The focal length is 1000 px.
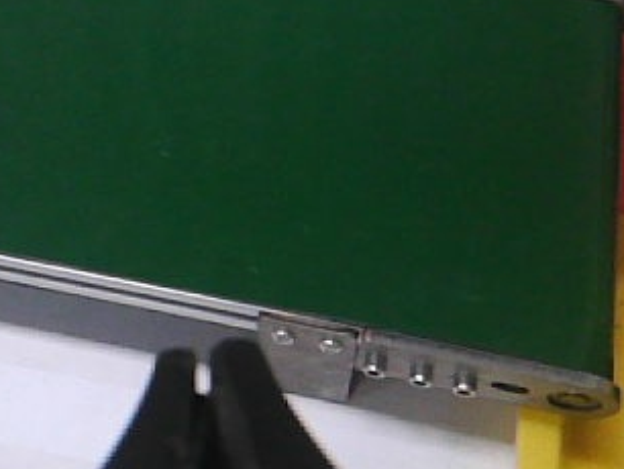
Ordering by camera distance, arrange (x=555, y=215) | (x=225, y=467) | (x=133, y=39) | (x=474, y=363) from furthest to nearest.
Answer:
(x=133, y=39), (x=555, y=215), (x=474, y=363), (x=225, y=467)

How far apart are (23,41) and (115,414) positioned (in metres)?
0.15

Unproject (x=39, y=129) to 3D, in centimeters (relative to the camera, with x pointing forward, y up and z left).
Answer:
(35.1, 3.7, 9.7)

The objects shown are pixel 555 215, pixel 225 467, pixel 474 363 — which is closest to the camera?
pixel 225 467

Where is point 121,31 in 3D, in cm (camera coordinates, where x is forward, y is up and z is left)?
(37.1, 7.7, 7.2)

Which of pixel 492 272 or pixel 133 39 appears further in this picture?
pixel 133 39

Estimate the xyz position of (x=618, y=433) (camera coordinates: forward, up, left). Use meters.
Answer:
(0.385, -0.070, -0.109)

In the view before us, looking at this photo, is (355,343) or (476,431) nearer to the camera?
(355,343)

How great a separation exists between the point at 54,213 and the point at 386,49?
13.6 centimetres

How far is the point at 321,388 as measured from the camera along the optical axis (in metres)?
0.38

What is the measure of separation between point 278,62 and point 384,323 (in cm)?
10.7

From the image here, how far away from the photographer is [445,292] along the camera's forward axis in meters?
0.33

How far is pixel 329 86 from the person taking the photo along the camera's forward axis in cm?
36.5

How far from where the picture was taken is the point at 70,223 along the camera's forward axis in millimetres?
336

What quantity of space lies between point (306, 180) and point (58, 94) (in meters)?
0.10

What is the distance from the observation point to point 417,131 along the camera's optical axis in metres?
0.36

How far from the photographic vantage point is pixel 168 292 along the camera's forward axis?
12.96 inches

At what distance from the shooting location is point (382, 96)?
1.196ft

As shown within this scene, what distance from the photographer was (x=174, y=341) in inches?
15.21

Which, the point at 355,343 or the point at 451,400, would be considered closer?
the point at 355,343

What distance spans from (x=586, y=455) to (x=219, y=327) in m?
0.14

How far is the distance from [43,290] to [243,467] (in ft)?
0.88

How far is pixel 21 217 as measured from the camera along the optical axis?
0.34 metres
